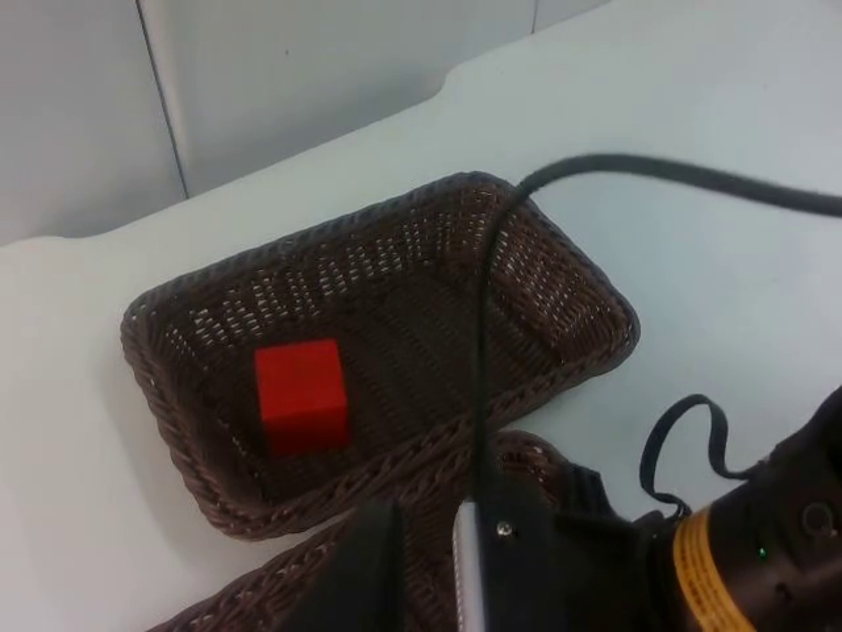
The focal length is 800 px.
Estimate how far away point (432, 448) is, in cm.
44.9
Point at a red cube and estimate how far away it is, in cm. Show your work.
Pixel: (303, 395)
Edges: (296, 344), (309, 452)
Size in the image = sqrt((309 - 296)**2 + (452 - 344)**2) = 109 px
Physical size ~ 6.8 cm
Distance from the camera = focal length * physical size / size in the image = 800 * 6.8 / 109 = 49.9 cm
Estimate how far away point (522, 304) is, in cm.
58.3
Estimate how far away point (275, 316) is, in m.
0.556
